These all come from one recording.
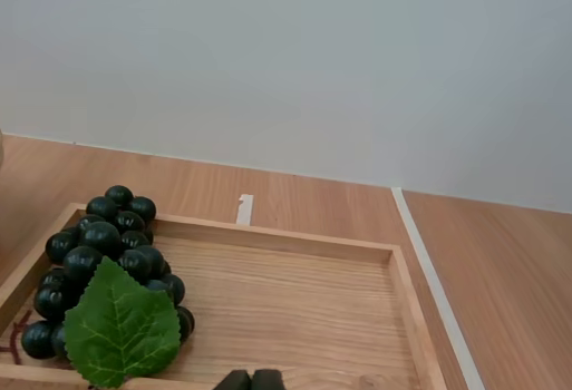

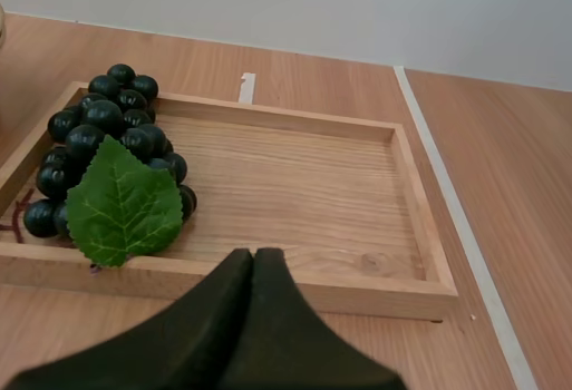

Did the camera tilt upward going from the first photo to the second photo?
No
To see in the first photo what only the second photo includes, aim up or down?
Down
